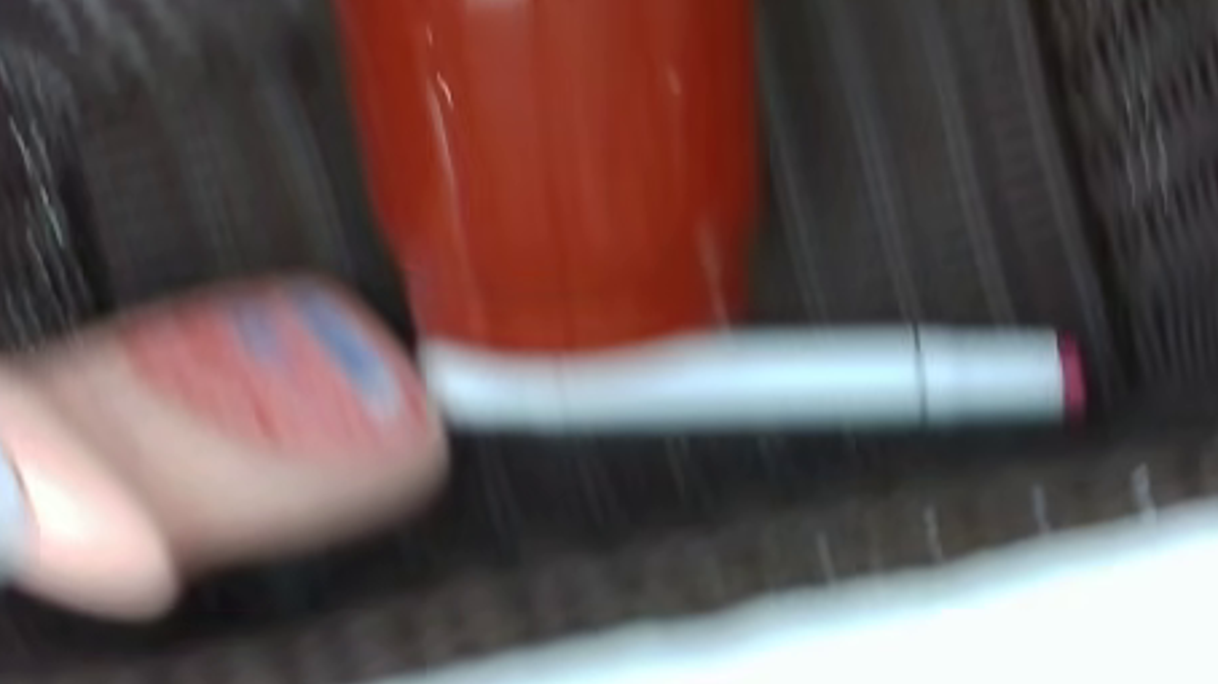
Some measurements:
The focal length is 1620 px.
Tell me how wide the white pink-tipped marker near (747, 379) is.
(A) 0.048 meters
(B) 0.023 meters
(C) 0.096 meters
(D) 0.012 meters
Answer: B
Find the depth of the red cup near (543, 124).
(A) 0.192 meters
(B) 0.298 meters
Answer: B
How long is the white pink-tipped marker near (747, 379), measured along its longest visible side?
(A) 0.090 meters
(B) 0.138 meters
Answer: B
Depth check: which is nearer the camera, the white pink-tipped marker near (747, 379) or the pink bottle near (183, 446)?
(A) the white pink-tipped marker
(B) the pink bottle
Answer: B
